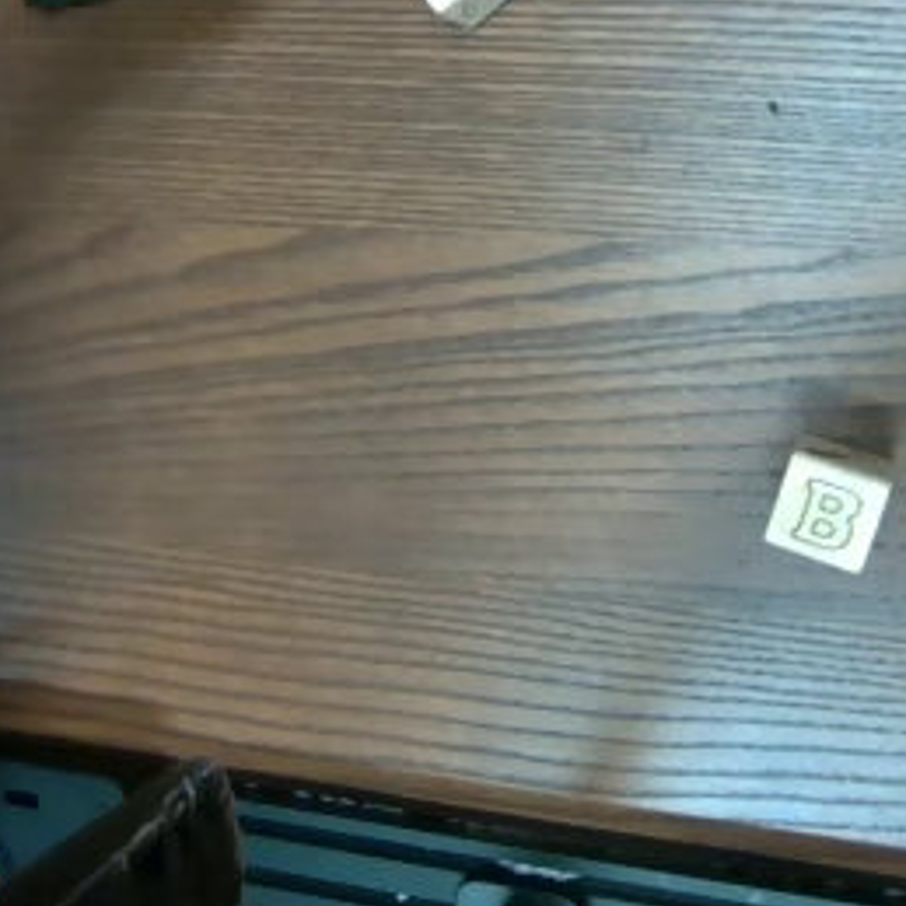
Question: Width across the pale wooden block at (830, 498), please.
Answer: 30 mm

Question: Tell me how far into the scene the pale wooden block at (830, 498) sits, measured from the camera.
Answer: 331 mm

